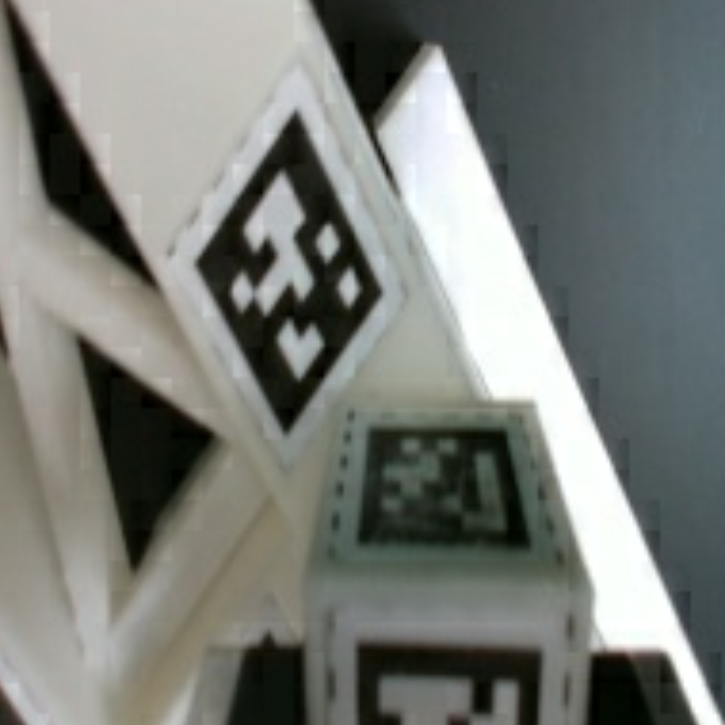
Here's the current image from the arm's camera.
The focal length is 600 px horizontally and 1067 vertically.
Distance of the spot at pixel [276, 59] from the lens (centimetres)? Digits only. 9.8
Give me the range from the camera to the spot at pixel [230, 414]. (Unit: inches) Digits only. 4.2
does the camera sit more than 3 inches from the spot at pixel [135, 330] Yes.
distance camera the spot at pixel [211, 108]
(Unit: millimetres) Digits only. 99
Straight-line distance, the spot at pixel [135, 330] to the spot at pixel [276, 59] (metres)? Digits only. 0.042
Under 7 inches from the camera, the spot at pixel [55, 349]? Yes.
